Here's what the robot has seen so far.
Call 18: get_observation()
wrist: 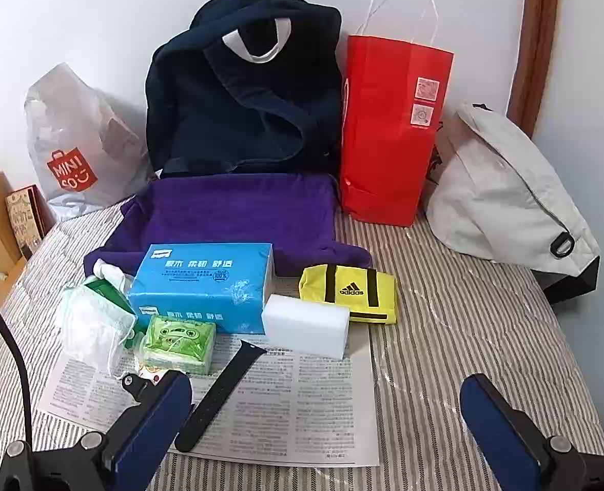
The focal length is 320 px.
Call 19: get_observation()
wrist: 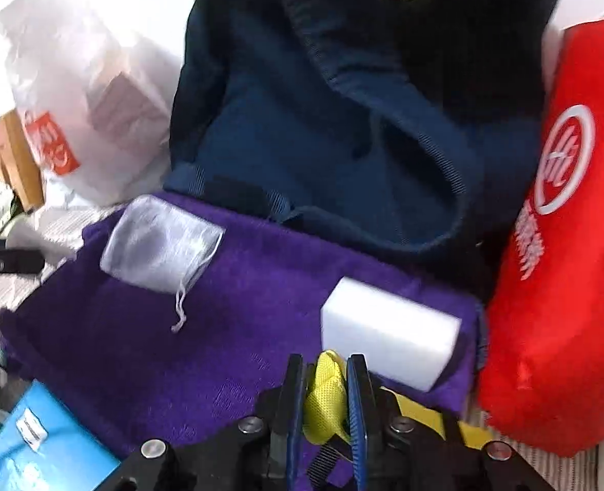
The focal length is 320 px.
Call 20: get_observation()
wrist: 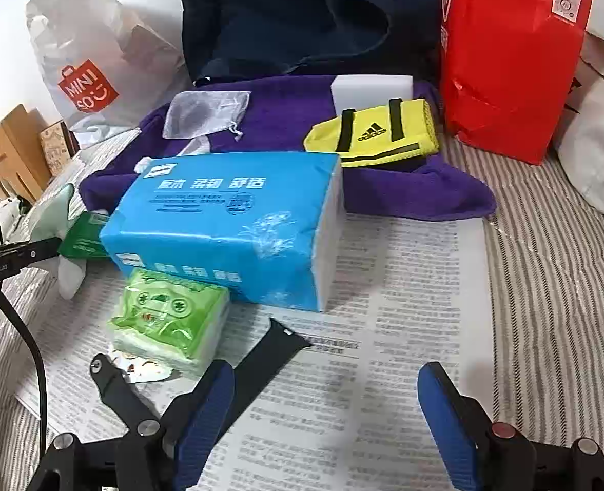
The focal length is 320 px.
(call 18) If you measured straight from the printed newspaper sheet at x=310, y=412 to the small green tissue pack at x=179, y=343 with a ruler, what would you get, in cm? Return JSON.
{"estimate_cm": 14.4}

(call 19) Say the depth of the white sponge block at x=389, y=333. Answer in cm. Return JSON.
{"estimate_cm": 17.0}

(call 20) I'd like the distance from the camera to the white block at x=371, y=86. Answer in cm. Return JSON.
{"estimate_cm": 28.3}

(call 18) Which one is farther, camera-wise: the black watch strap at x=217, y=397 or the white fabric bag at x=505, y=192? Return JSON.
{"estimate": "white fabric bag"}

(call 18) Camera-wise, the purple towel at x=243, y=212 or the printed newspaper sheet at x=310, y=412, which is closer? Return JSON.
{"estimate": "printed newspaper sheet"}

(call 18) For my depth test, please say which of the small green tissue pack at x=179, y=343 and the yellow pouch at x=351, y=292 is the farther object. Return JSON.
{"estimate": "yellow pouch"}

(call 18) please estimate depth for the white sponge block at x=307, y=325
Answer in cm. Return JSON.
{"estimate_cm": 28.8}

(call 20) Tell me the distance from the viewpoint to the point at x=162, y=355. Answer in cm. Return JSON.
{"estimate_cm": 16.3}

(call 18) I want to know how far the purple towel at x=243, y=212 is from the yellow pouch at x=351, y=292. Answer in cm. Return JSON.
{"estimate_cm": 24.1}

